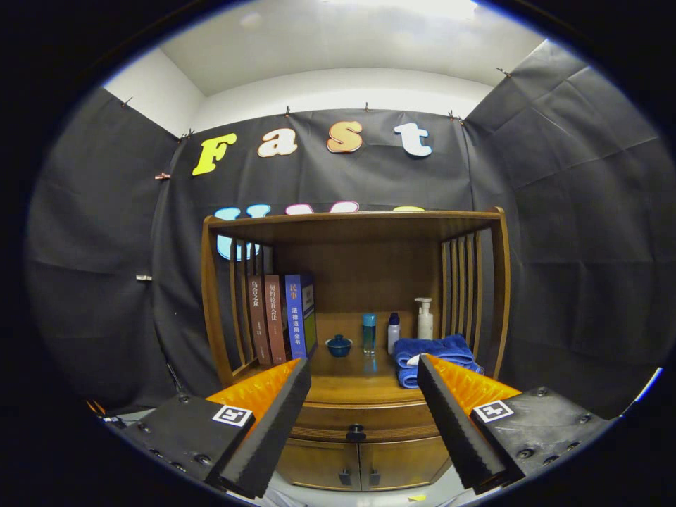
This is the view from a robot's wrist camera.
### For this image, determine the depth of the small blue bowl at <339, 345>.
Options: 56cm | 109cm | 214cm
56cm

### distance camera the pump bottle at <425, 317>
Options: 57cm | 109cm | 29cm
57cm

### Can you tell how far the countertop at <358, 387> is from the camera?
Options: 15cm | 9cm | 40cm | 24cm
40cm

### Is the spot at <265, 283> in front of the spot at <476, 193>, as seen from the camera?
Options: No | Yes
Yes

